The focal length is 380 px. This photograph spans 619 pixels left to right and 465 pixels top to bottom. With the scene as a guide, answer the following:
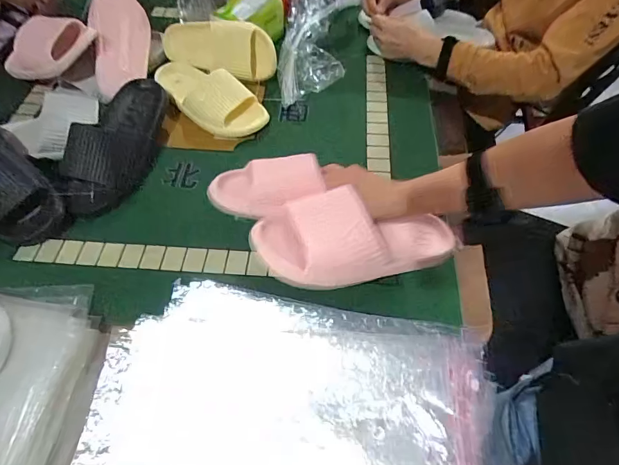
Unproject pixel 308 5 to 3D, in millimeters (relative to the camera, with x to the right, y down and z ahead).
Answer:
(-2, -552, 930)

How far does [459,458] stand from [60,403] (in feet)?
1.487

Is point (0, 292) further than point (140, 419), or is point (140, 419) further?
point (0, 292)

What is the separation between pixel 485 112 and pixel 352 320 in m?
0.684

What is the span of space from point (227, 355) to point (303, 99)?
50.0 cm

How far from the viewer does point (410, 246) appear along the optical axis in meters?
0.486

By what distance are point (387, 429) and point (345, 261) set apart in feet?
0.629

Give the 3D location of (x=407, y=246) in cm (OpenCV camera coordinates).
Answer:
(12.4, 1.8, 48.5)

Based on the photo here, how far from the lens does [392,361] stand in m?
0.454

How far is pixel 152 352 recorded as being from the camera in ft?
1.468

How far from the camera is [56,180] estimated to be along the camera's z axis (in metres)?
0.589

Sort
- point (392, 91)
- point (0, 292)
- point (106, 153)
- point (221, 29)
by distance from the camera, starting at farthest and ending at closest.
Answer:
point (392, 91) > point (221, 29) > point (106, 153) > point (0, 292)

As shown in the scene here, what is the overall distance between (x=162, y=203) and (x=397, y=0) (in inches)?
27.46

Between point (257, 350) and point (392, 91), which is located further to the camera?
point (392, 91)

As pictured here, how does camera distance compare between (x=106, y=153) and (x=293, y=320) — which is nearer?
(x=293, y=320)

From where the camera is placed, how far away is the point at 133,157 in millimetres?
626

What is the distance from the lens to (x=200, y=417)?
0.434 m

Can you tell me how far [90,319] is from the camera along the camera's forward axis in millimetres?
493

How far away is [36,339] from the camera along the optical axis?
1.485 ft

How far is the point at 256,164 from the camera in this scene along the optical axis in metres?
0.512

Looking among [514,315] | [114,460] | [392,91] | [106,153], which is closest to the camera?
[114,460]

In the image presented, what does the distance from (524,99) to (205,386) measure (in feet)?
2.529

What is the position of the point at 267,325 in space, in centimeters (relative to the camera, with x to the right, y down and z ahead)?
(-5.2, 11.6, 47.6)
